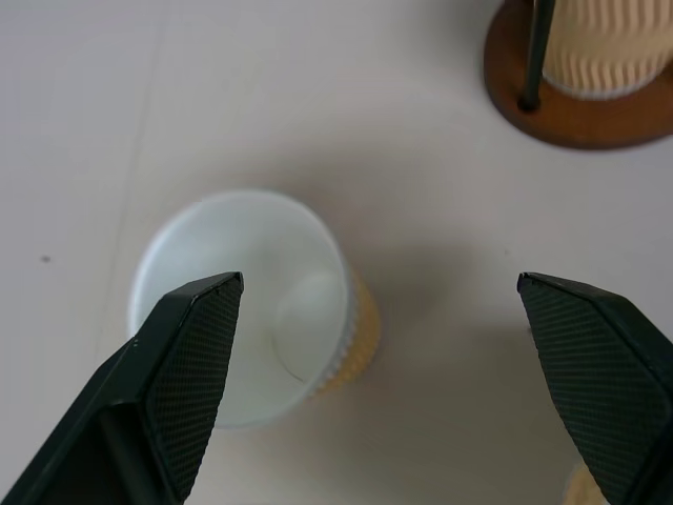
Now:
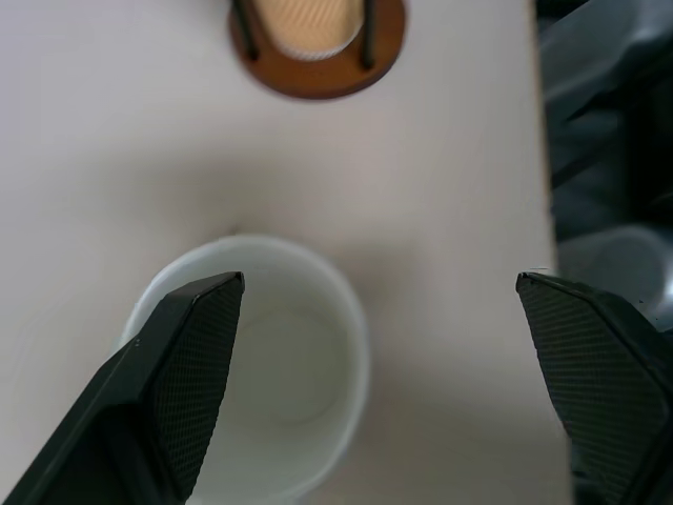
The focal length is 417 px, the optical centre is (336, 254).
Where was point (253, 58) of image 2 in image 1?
[530, 109]
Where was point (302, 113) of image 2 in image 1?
[595, 170]
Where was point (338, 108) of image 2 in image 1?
[648, 159]
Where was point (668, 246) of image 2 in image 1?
out of view
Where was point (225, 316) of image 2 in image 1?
on the gripper
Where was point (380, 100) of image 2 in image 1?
out of view
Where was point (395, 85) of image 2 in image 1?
out of view
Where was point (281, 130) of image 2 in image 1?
[570, 196]
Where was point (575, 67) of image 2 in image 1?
out of view
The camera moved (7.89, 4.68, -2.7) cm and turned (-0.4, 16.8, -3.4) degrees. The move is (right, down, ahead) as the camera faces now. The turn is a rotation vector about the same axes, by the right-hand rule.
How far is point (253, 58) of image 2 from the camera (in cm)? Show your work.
Same point in image 1: (530, 109)
Lens distortion: small
With the camera's turn undone = (530, 109) rotated by (0.4, -16.8, 3.4) degrees = (403, 126)
Disparity in x = 403 - 253 = 150 px
Pixels from centre = 403 - 336 = 67 px
Depth = (focal length * move right - pixels from centre * move ahead) / disparity = (417 * 7.89 - 67 * (-2.7)) / 150 = (3290.13 - (-180.9)) / 150 = 3471.03 / 150 = 23.1 cm
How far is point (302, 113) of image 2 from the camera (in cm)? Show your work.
Same point in image 1: (595, 170)
Lens distortion: small
With the camera's turn undone = (595, 170) rotated by (0.4, -16.8, 3.4) degrees = (452, 188)
Disparity in x = 452 - 302 = 150 px
Pixels from centre = 452 - 336 = 116 px
Depth = (focal length * move right - pixels from centre * move ahead) / disparity = (417 * 7.89 - 116 * (-2.7)) / 150 = (3290.13 - (-313.2)) / 150 = 3603.33 / 150 = 24.0 cm
